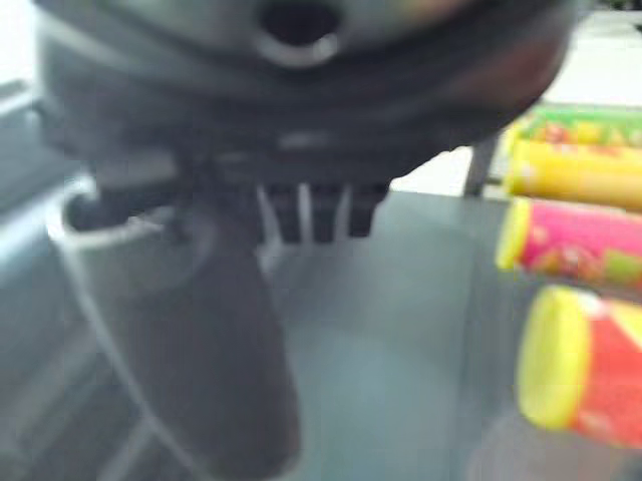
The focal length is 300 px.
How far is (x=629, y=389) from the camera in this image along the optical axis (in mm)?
125

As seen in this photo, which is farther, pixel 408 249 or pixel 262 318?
pixel 408 249

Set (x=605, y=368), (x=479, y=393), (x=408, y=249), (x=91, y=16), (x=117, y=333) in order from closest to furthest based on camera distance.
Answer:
(x=91, y=16) → (x=117, y=333) → (x=605, y=368) → (x=479, y=393) → (x=408, y=249)

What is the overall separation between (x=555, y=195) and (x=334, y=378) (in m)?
0.341

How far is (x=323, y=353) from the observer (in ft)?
1.311

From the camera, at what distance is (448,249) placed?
497mm

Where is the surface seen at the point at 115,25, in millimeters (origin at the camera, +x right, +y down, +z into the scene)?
(-24, -26, 36)

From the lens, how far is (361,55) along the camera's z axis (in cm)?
4.2

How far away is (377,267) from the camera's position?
49.6 cm

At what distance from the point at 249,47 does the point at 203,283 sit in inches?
1.66

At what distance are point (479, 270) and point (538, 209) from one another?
0.650 ft

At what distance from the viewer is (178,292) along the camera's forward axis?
0.197 ft

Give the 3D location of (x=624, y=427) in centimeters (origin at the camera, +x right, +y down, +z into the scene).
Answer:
(12.9, 7.5, 12.5)

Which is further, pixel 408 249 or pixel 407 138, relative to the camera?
pixel 408 249

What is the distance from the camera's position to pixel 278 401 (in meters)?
0.086

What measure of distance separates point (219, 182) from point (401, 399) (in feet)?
1.157

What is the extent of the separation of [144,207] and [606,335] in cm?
18.7

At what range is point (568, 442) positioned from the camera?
284 mm

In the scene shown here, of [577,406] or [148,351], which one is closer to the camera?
[148,351]

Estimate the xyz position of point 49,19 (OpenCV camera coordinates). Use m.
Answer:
(-0.035, -0.030, 0.039)

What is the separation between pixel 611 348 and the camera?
13.3cm

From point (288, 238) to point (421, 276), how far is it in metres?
0.381

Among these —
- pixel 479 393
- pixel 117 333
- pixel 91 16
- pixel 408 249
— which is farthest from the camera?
pixel 408 249
